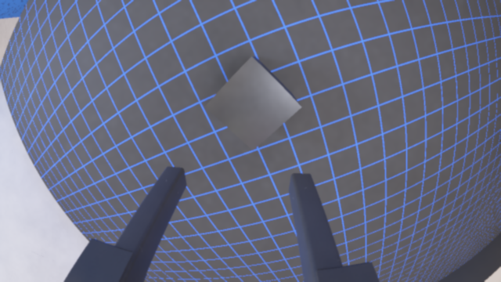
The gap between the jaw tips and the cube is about 52 mm.
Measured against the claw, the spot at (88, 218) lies left.
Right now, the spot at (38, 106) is 363 mm from the gripper tips.
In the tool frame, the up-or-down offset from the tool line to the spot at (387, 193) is 78 mm down.
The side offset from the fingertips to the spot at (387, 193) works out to 182 mm right.
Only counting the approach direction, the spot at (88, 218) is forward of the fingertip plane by 93 mm.
